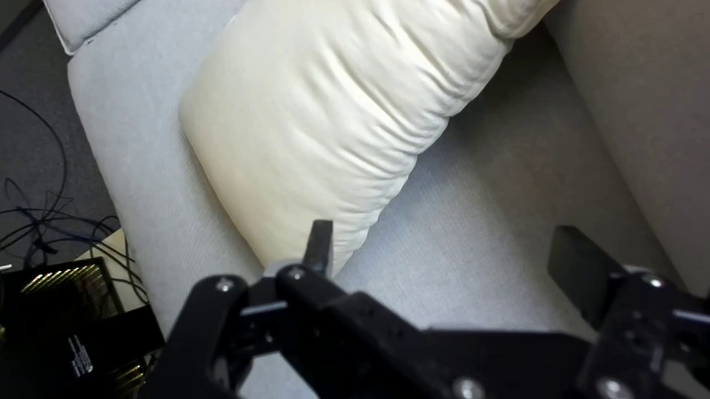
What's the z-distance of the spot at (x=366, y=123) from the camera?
0.312 meters

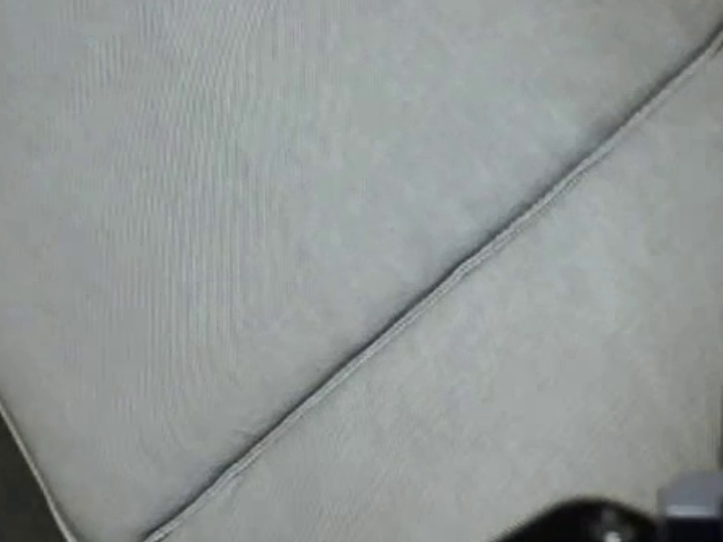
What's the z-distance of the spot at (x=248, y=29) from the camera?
0.605 meters

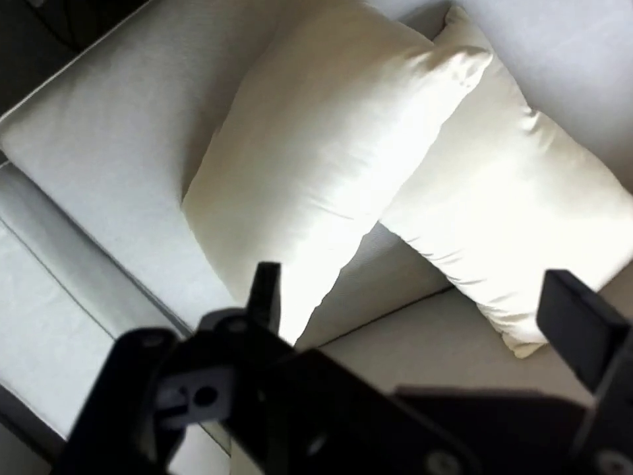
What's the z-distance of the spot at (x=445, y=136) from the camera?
0.587 meters

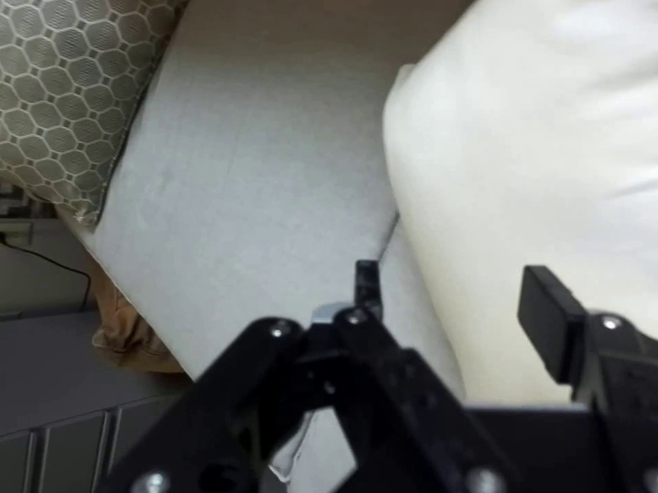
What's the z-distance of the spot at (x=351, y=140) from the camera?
0.565 meters

